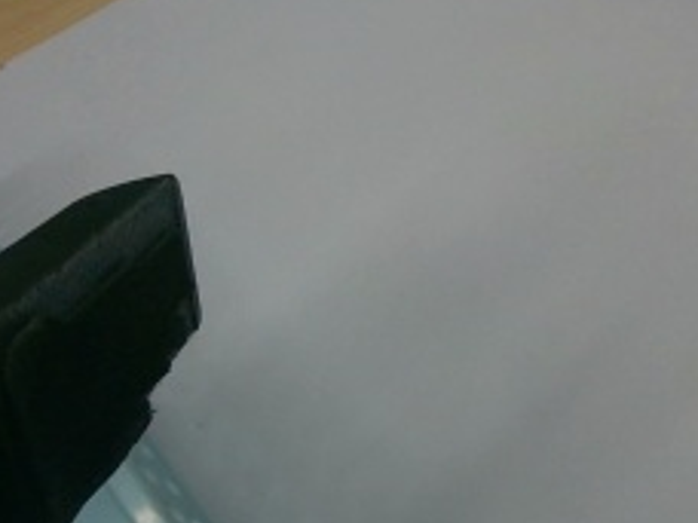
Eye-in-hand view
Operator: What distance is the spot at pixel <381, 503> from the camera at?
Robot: Along the camera's viewing axis, the spot at pixel <381, 503> is 215 mm out.
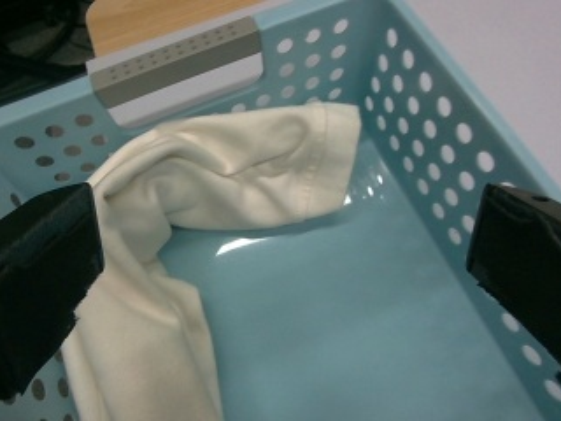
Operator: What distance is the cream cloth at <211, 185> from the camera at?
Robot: Along the camera's viewing axis, the cream cloth at <211, 185> is 199 mm out.
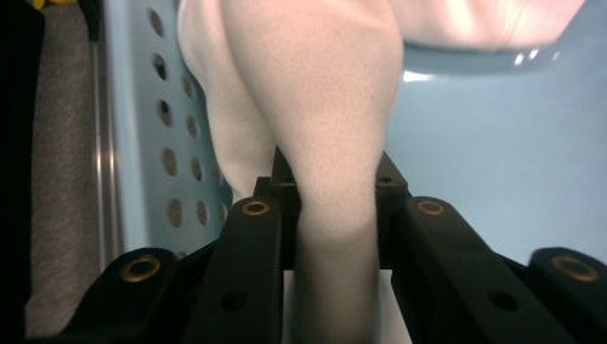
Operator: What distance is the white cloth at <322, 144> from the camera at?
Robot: Along the camera's viewing axis, the white cloth at <322, 144> is 78 mm out.
